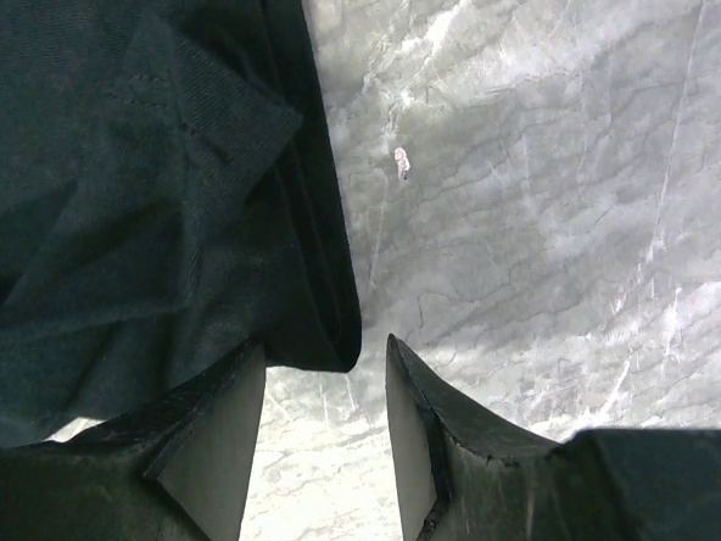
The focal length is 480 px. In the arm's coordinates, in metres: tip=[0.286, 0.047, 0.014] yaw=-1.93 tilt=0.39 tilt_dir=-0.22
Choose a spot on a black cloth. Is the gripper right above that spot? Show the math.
Black cloth: pixel (143, 219)
Where the gripper would land: (324, 349)
Error right in the image ≈ -0.046 m
Error up in the image ≈ 0.044 m
Image right, in the arm's axes = (cos(yaw), sin(yaw)) = (cos(-1.93), sin(-1.93)) = (-0.352, -0.936)
Image up, in the arm's axes = (-sin(yaw), cos(yaw)) = (0.936, -0.352)
Move = error right × image right + error up × image up = -0.046 × (-0.352, -0.936) + 0.044 × (0.936, -0.352) = (0.057, 0.028) m
New position = tip + move = (0.286, 0.047) + (0.057, 0.028) = (0.343, 0.075) m
Length of the move = √(0.057² + 0.028²) = 0.064 m
Lined up (within 0.02 m)? 0.064 ≥ 0.02, so no
